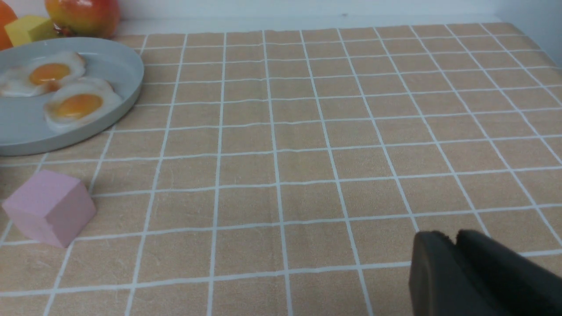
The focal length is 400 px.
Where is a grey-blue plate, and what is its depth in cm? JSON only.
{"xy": [28, 138], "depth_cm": 34.9}
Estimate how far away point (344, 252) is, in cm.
27.0
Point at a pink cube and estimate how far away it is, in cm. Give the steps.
Location: (49, 207)
Edges: (24, 234), (81, 182)
Span in pixels = sqrt((81 - 24)^2 + (234 - 182)^2) = 77 px
Actual span: about 5.3 cm
Depth = focal length * actual span / span in pixels = 400 * 5.3 / 77 = 27.5 cm
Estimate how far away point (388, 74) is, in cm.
43.6
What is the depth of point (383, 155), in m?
0.340
